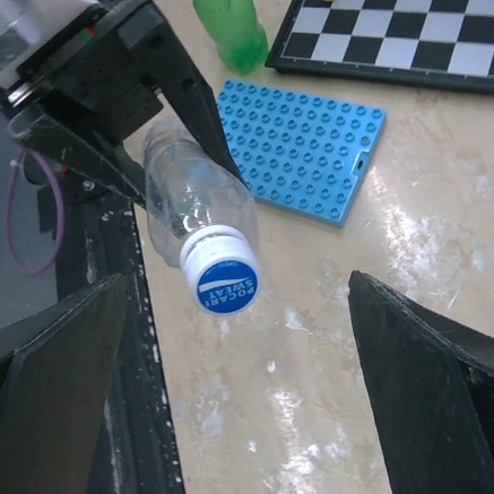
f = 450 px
As viewed by the camera, the gripper fingers sit, relative to the bottle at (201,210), on the right.
The translation of the bottle at (201,210) that puts it where the white cap at (219,265) is, in camera coordinates, is 1.0 centimetres to the right, 2.2 centimetres down and 3.2 centimetres back.
